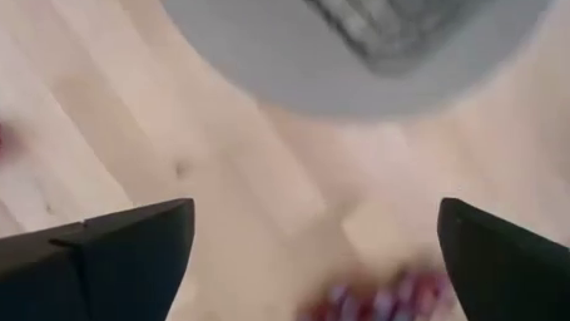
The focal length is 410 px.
- Is it more than 59 cm from the camera to the surface at (90, 28)?
a. No
b. Yes
- a
- So how far away from us is the surface at (388, 144) in this picture?
a. 14.5 cm
b. 9.2 cm
c. 22.8 cm
d. 35.9 cm
- d
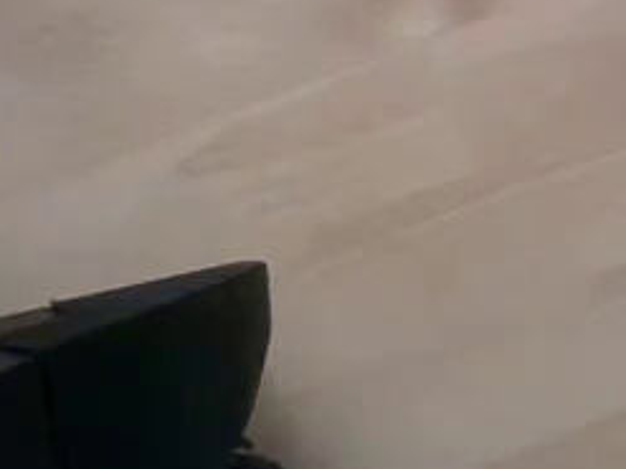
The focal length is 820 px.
- Is it more than 11 cm from the camera to the surface at (57, 449)?
a. Yes
b. No
- b
- So how far away from us is the surface at (454, 366) in this picture?
a. 200.6 cm
b. 51.8 cm
c. 26.3 cm
d. 101.9 cm
- c
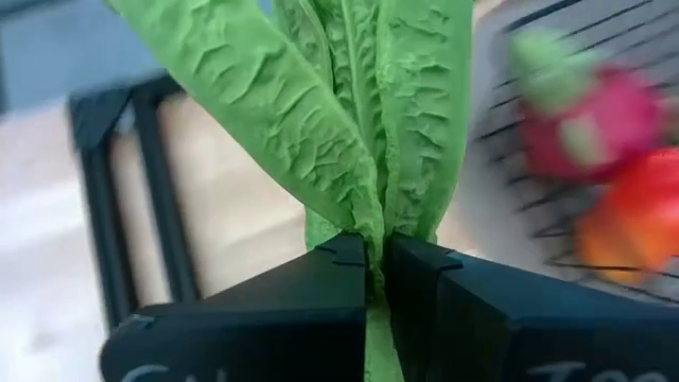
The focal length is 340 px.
- Is it more than 70 cm from the camera to the surface at (105, 105)?
a. No
b. Yes
- a
- So how far away from us is the surface at (646, 39) in this picture?
a. 15.7 cm
b. 33.9 cm
- b
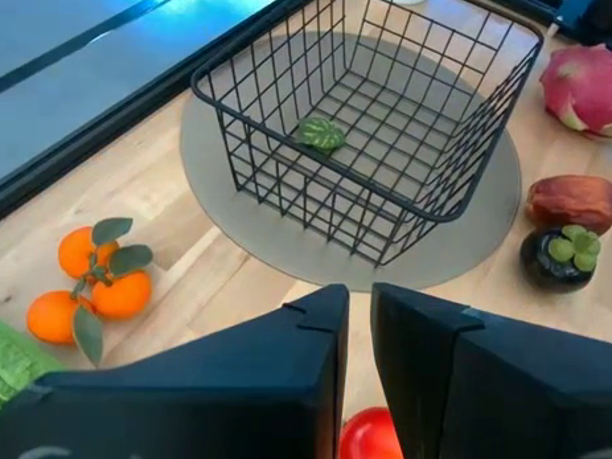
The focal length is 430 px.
- Is it more than 10 cm from the camera to the surface at (24, 311)?
a. No
b. Yes
- b
- So how far away from us is the surface at (263, 207) in this picture?
a. 17.3 cm
b. 41.4 cm
c. 26.8 cm
- b
